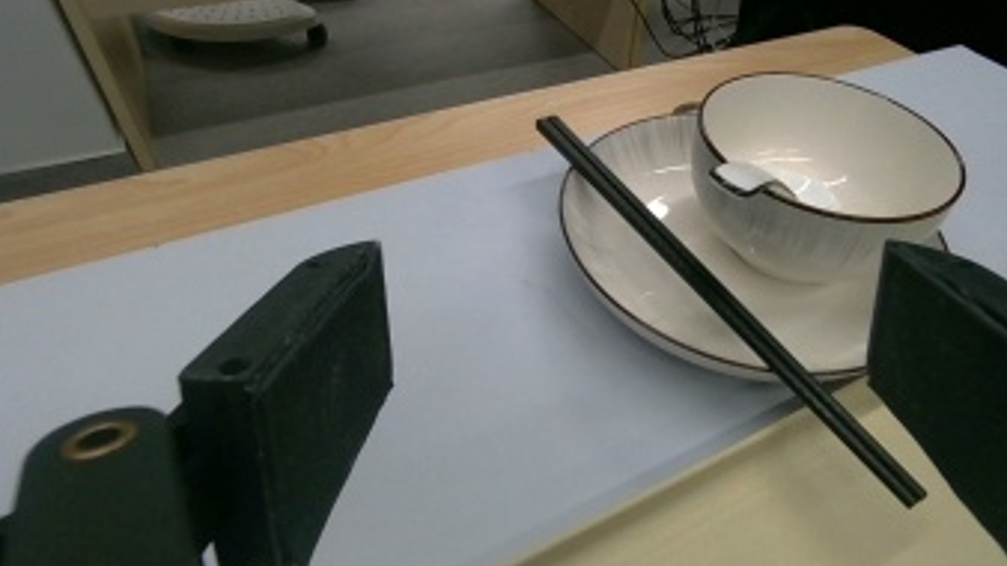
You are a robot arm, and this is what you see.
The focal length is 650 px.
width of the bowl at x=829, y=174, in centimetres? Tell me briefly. 10.7 cm, roughly.
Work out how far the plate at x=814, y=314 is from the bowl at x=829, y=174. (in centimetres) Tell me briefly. Around 7.5 cm, point to point.
